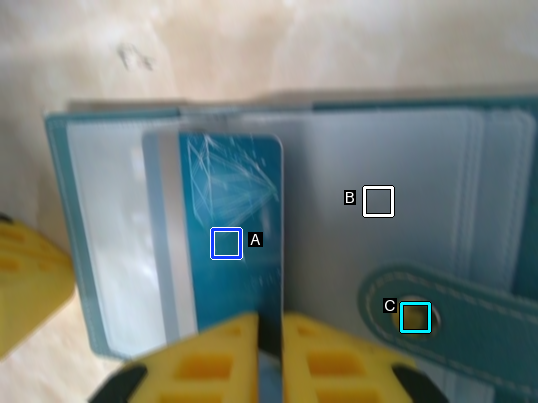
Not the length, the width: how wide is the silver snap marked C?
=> 11mm.
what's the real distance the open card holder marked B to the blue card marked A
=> 43mm.
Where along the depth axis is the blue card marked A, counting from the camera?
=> 94mm.
